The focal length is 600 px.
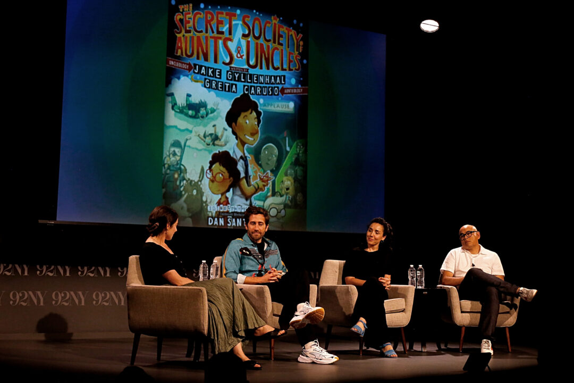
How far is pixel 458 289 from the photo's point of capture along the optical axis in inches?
209

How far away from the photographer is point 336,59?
6.89m

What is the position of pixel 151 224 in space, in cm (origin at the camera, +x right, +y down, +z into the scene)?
(-87, 21, 389)

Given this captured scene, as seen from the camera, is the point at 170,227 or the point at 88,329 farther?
the point at 88,329

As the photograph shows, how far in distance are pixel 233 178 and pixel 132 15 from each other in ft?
6.22

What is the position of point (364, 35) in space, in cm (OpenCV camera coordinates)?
(91, -183, 709)

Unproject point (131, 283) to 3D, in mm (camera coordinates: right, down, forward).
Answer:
(-1049, 619, 4070)

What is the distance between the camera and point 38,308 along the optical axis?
5.50 m

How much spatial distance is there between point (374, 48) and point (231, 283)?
426 cm

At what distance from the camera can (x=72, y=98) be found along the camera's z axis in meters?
5.58

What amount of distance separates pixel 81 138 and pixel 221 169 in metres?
1.41

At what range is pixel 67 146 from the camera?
5.53 metres

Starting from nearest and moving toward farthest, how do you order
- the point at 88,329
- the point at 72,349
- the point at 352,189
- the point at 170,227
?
1. the point at 170,227
2. the point at 72,349
3. the point at 88,329
4. the point at 352,189

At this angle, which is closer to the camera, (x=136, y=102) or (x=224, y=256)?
(x=224, y=256)

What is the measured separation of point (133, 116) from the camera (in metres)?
5.85

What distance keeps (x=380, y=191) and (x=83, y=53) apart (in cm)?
353

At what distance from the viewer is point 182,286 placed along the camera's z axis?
3.66 m

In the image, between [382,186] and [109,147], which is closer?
[109,147]

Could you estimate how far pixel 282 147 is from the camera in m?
6.48

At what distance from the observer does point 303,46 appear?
6.71 meters

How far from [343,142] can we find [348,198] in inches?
24.8

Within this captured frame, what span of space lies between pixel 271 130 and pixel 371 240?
2038mm

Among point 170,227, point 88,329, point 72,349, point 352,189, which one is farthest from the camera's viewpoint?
point 352,189
